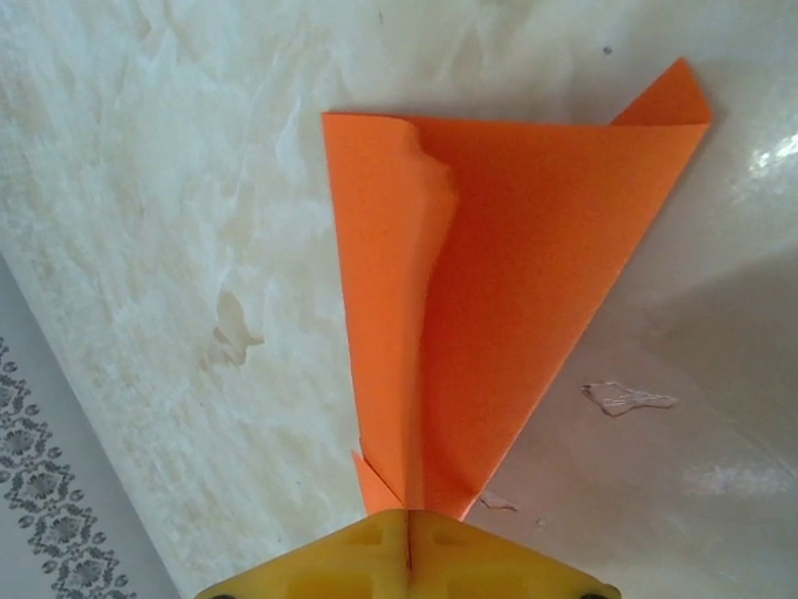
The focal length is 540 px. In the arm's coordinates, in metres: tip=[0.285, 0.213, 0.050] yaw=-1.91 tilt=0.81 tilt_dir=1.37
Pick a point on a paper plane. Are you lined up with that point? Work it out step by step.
Paper plane: at (512, 247)
Spot straight below the gripper: (541, 427)
Gap right in the picture: about -0.008 m
Gap up in the picture: about 0.042 m
Picture right, in the arm's axes = (cos(yaw), sin(yaw)) = (cos(-1.91), sin(-1.91)) = (-0.333, -0.943)
Picture up, in the arm's axes = (-sin(yaw), cos(yaw)) = (0.943, -0.333)
Move = gap right * picture right + gap up * picture up = -0.008 * (-0.333, -0.943) + 0.042 * (0.943, -0.333) = (0.042, -0.006) m
Goal = tip + move = (0.285, 0.213) + (0.042, -0.006) = (0.327, 0.207) m
Distance to move = sqrt(0.042^2 + (-0.006)^2) = 0.042 m
Lined up (within 0.02 m)? 0.042 >= 0.02, so no
